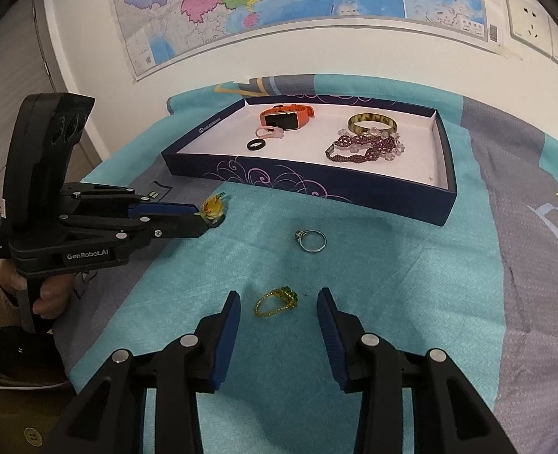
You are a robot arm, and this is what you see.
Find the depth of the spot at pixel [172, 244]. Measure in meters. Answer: about 0.182 m
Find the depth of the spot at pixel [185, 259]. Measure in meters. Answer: about 0.166 m
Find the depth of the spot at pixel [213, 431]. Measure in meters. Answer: about 0.081 m
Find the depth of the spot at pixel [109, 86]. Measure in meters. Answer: about 0.655 m
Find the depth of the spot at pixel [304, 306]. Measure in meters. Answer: about 0.125 m
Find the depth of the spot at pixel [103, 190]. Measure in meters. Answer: about 0.154 m
